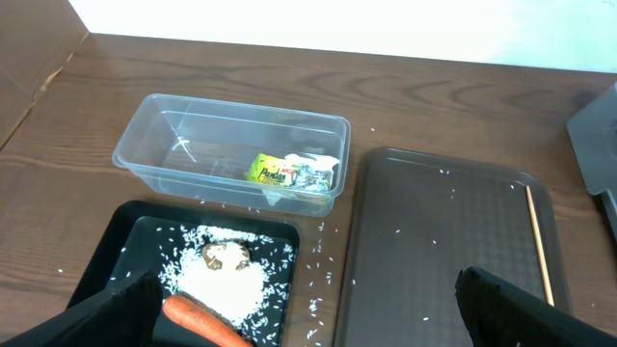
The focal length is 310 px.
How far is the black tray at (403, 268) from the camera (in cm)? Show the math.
Real size ~ 31.1 cm
Opposite edges: (349, 247), (558, 247)
Apparent size = 558 - 349 = 209 px
Depth = focal length * real size / apparent size = 310 * 31.1 / 209 = 46.1 cm
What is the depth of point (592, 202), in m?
0.50
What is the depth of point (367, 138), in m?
0.56
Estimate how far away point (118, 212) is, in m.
0.45
